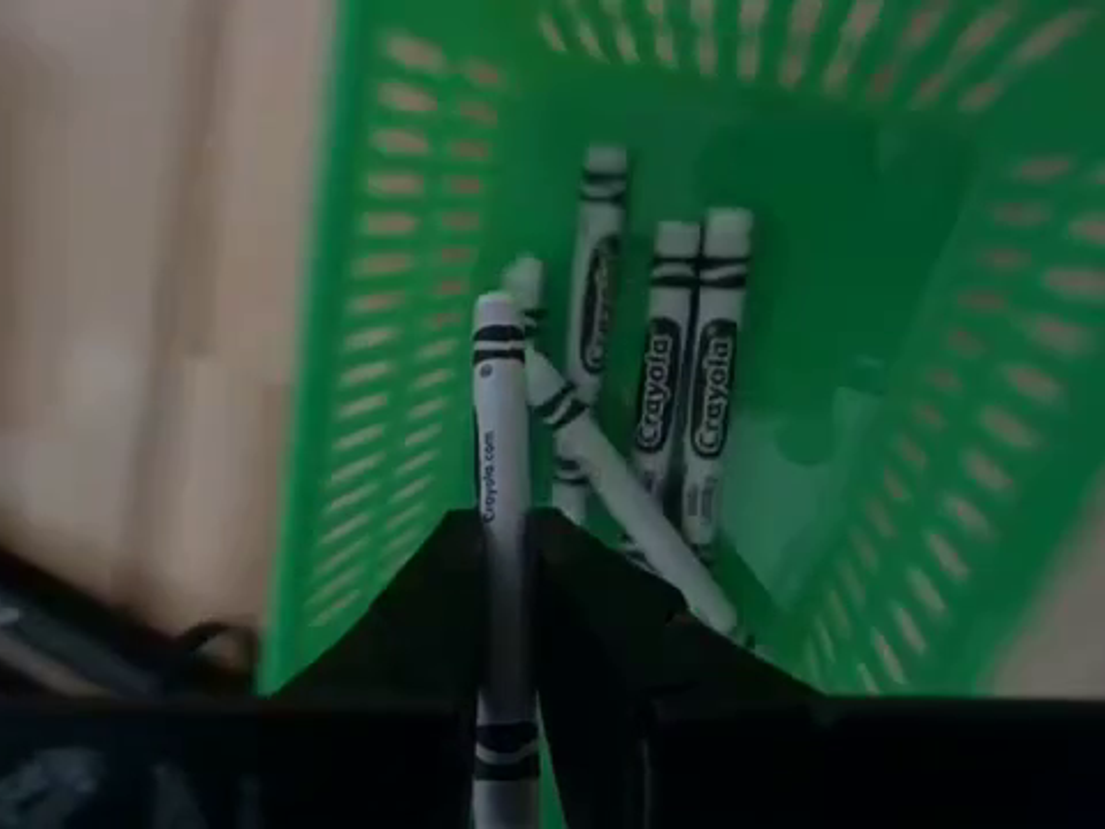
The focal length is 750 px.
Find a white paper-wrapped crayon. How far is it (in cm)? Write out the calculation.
Location: (730, 222)
Opposite edges: (693, 543), (730, 209)
Size in the image = √((730 - 693)² + (543 - 209)²) = 336 px
Real size ≈ 6.8 cm
Distance from the camera = focal length × real size / size in the image = 750 × 6.8 / 336 = 15.2 cm
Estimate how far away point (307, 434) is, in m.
0.135
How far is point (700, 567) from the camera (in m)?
0.155
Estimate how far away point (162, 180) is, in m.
0.192
